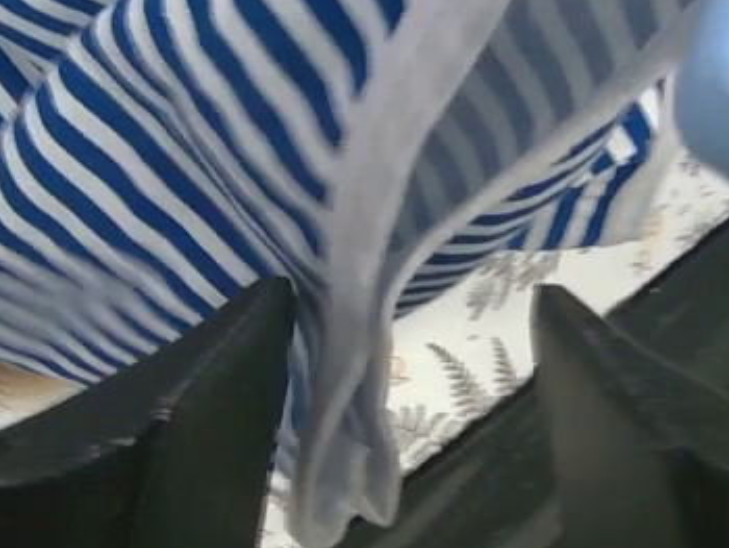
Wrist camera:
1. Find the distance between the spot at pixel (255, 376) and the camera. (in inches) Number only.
4.7
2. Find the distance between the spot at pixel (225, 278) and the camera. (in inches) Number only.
6.5
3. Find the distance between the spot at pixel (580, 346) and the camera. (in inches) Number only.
4.2
